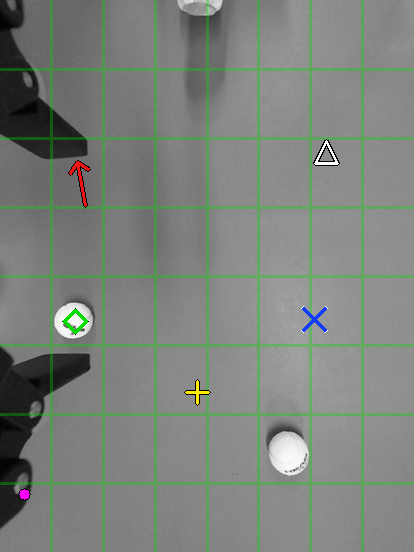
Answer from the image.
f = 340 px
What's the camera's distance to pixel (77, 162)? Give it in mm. 678
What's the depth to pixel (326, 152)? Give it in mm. 596
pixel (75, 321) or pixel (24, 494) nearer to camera pixel (24, 494)
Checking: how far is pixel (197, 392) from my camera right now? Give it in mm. 626
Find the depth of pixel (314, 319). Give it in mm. 594
